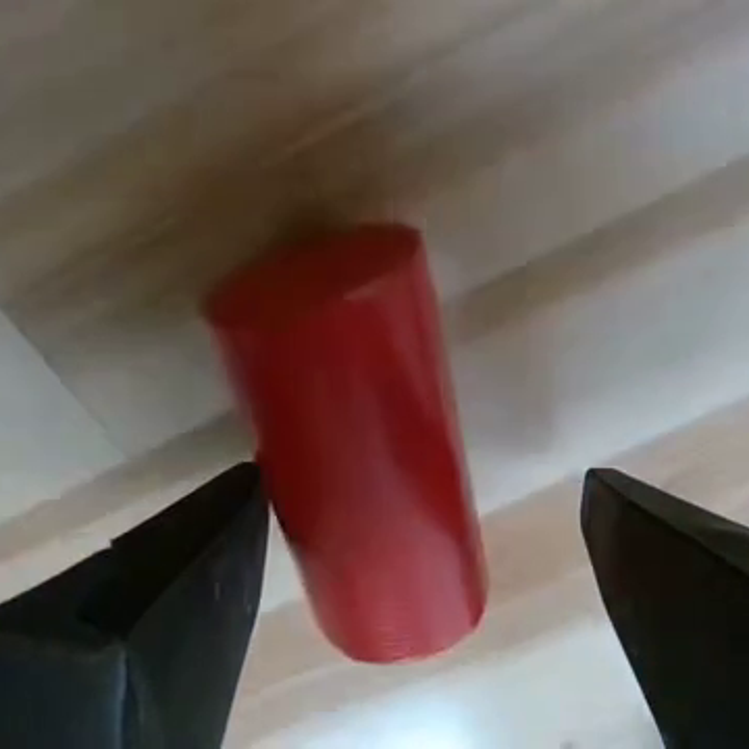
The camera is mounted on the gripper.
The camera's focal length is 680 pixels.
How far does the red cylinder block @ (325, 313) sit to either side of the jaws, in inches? Centering the tool tip on the red cylinder block calls for a sideways translation of 0.6 in to the left.
